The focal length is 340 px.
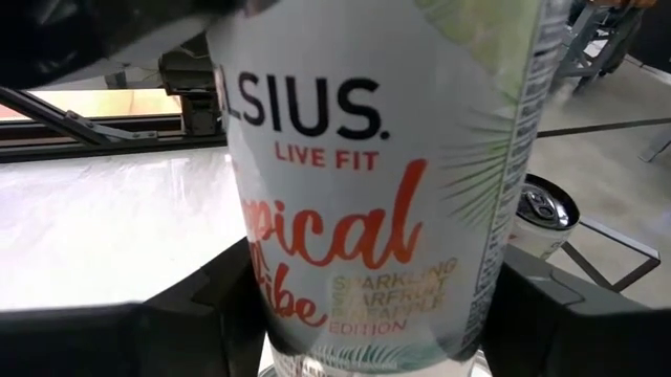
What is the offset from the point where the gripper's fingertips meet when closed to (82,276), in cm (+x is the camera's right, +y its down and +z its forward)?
(-27.2, 7.2, 23.9)

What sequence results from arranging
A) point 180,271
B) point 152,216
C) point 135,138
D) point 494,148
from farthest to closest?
point 135,138 → point 152,216 → point 180,271 → point 494,148

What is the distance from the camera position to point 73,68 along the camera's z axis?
6.0 cm

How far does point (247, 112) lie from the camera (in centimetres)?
5.4

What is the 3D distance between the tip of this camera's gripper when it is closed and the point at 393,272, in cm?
5.1

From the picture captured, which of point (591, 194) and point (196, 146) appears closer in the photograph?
point (196, 146)

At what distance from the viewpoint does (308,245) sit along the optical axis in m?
0.059

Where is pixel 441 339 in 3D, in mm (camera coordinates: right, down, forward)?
(22, 31, 69)

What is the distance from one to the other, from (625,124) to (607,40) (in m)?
1.116

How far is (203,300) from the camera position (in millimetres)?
60

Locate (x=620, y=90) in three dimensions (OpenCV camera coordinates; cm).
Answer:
(291.1, -101.2, 344.4)

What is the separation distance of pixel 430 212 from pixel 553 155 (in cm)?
276.3

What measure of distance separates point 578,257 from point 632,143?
5.456ft

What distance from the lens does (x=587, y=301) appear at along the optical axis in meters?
0.064

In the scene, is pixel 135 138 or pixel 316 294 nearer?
pixel 316 294

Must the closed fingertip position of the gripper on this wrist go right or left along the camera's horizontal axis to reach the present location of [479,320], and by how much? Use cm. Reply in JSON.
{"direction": "right", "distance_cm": 2.1}

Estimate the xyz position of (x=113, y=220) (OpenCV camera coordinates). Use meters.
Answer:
(-0.265, 0.037, 0.404)

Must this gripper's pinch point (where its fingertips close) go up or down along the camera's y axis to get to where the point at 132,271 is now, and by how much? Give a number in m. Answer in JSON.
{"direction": "down", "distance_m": 0.070}

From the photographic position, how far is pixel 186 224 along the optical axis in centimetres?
41.6

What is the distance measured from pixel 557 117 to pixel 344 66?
129.15 inches

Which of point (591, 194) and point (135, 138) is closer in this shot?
point (135, 138)

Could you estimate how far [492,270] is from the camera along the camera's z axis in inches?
2.72

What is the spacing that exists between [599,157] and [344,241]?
304.9cm

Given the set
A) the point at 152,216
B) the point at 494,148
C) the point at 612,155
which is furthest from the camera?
the point at 612,155

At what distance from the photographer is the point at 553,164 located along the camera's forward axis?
2266 mm

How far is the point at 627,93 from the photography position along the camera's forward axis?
3.401 meters

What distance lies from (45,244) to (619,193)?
2752 millimetres
